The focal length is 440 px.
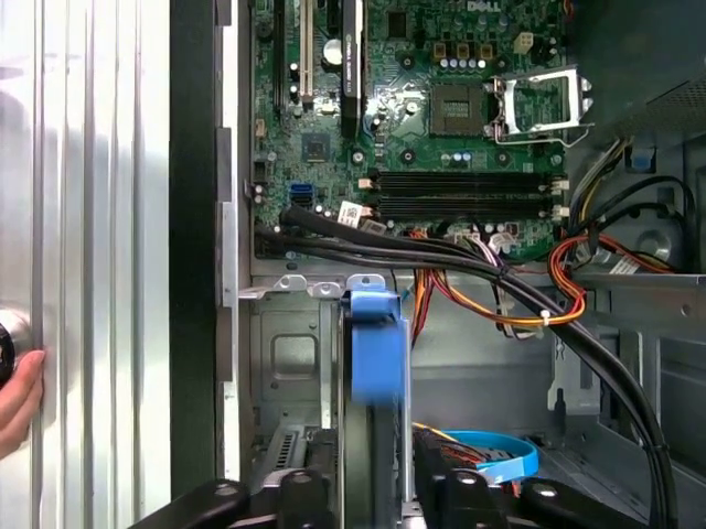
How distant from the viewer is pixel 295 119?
336mm

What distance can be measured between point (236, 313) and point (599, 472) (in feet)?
0.911

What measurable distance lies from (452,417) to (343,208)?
0.660ft

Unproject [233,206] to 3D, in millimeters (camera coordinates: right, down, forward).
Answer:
(-51, -27, 185)

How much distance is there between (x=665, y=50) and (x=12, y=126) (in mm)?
463

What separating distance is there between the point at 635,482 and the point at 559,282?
0.426ft

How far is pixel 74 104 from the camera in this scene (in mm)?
347

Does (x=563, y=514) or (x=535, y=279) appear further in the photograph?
(x=535, y=279)

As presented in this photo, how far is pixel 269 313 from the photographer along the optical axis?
1.143 feet

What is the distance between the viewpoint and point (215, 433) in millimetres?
179

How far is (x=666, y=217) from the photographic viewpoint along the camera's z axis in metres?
0.352

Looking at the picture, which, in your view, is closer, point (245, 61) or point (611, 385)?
point (611, 385)

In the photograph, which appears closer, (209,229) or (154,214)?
(209,229)

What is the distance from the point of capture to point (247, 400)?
0.308 metres

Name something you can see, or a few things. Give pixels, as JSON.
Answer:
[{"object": "blue drive caddy", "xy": [375, 364]}]

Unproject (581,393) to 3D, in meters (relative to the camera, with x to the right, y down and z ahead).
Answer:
(0.159, 0.087, 0.300)

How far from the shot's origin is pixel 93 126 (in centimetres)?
34.8

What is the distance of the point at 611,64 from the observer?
295 millimetres
